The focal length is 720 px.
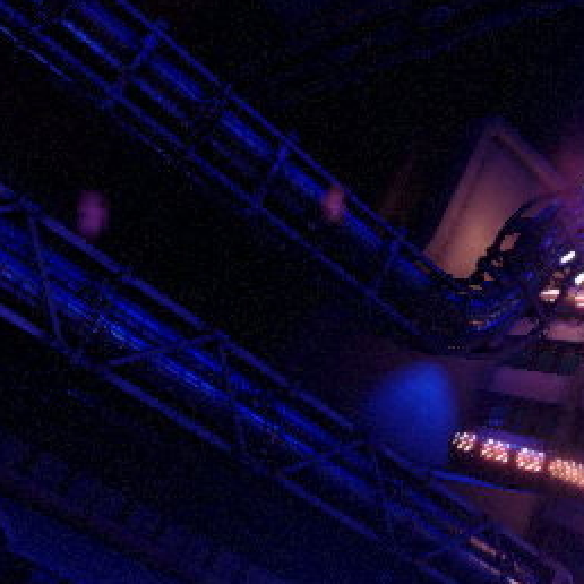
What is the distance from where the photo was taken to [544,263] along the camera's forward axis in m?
27.4

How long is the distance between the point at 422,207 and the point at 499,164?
5087 millimetres

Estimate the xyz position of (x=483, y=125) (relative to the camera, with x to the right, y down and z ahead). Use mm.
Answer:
(9159, -8251, 35322)

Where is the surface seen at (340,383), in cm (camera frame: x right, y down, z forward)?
(191, 365, 3143)

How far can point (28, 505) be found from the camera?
48.6 feet

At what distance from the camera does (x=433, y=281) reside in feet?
81.4

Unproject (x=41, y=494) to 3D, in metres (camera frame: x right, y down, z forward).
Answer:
(-5.36, 4.21, 15.56)

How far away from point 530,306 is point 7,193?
20961mm

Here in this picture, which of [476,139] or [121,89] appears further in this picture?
[476,139]

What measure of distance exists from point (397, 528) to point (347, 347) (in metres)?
12.7

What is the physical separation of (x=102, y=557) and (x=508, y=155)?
29607 millimetres

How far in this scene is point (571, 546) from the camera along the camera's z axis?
2995 cm

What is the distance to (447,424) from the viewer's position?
115 ft

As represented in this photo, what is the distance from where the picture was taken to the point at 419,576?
21903 mm

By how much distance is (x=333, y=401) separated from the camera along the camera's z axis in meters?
31.3

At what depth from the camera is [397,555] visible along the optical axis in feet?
63.5

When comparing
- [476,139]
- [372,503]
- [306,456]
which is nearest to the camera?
[306,456]

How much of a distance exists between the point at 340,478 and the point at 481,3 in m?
15.2

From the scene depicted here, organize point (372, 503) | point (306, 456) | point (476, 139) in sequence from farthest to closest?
point (476, 139)
point (372, 503)
point (306, 456)

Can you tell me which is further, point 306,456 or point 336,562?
point 336,562

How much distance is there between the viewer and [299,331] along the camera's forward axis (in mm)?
29974

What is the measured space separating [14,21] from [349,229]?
11478mm
